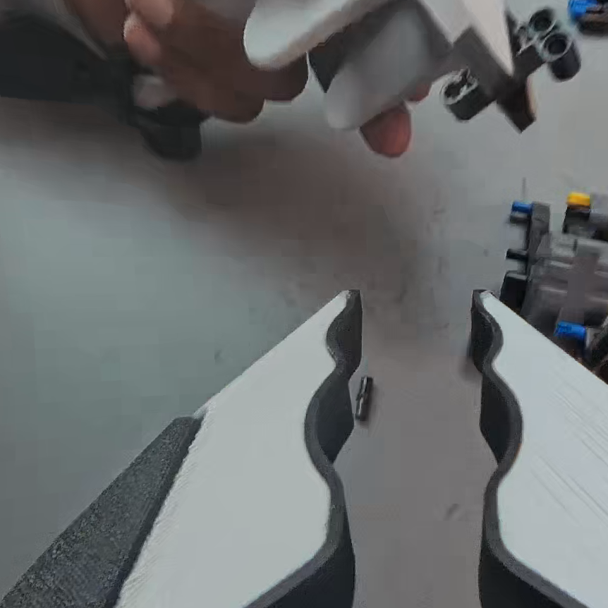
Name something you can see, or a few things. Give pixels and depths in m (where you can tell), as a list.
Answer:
- partial build [579, 271]: 0.165 m
- grey table [111, 337]: 0.232 m
- small black pin [364, 399]

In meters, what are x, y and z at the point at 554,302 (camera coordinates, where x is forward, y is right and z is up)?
(0.169, 0.081, 0.000)

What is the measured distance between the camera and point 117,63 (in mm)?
245

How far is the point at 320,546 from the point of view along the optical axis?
7.0cm

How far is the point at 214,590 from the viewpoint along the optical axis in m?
0.07

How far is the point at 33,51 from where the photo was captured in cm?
28.4

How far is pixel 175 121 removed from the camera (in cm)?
24.8

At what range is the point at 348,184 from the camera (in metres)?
0.26

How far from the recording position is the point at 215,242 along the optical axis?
248 millimetres

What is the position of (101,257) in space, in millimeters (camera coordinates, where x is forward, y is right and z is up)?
(250, -74, 16)

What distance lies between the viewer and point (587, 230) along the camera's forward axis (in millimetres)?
216
